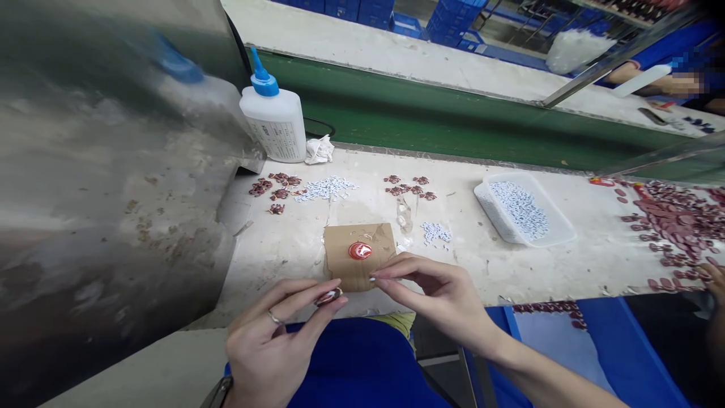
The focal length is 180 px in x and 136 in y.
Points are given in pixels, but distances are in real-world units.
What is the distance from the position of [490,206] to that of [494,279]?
19.6cm

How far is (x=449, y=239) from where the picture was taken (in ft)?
1.174

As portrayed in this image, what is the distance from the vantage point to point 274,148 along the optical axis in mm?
299

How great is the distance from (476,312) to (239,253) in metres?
0.317

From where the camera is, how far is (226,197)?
303mm

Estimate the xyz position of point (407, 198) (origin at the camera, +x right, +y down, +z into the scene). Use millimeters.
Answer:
(107, -19, 381)

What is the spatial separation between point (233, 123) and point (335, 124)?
0.882 feet

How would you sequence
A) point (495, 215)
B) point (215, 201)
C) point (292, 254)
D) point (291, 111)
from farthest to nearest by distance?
1. point (495, 215)
2. point (292, 254)
3. point (291, 111)
4. point (215, 201)

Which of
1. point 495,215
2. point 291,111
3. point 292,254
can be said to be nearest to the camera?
point 291,111

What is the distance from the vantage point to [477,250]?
0.365 m

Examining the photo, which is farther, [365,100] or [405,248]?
[365,100]

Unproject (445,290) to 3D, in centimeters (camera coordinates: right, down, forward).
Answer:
(8.2, 10.7, 16.6)

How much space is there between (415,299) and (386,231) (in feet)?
0.597

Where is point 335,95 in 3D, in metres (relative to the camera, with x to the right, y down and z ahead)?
(-0.060, -0.383, 0.467)

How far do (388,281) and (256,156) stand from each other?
31.9 centimetres

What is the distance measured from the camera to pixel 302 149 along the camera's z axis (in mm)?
327

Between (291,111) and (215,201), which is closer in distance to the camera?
(215,201)

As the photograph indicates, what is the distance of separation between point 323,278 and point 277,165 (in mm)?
287

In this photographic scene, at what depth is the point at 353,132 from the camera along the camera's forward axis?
0.434 m

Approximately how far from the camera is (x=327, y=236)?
1.025 feet

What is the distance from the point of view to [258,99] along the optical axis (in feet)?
0.687

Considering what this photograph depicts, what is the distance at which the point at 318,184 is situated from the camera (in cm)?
34.5

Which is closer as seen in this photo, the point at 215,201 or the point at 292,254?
the point at 215,201
